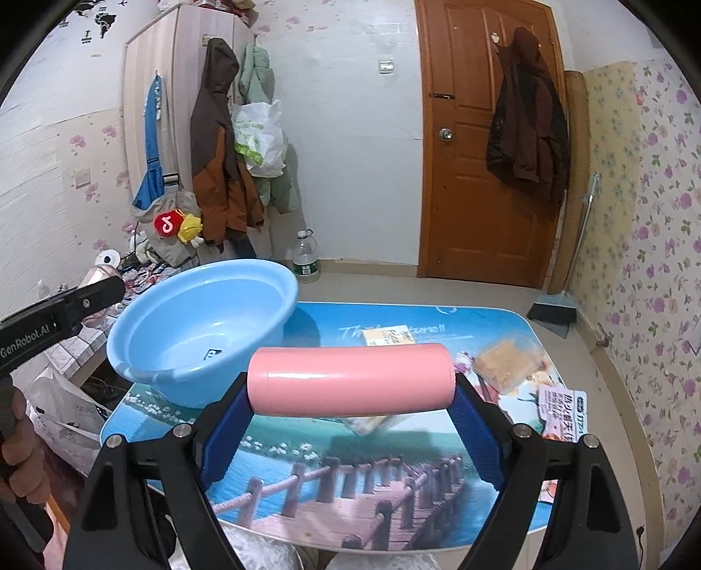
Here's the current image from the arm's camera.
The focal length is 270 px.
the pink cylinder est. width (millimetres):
29
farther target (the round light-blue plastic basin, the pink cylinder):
round light-blue plastic basin
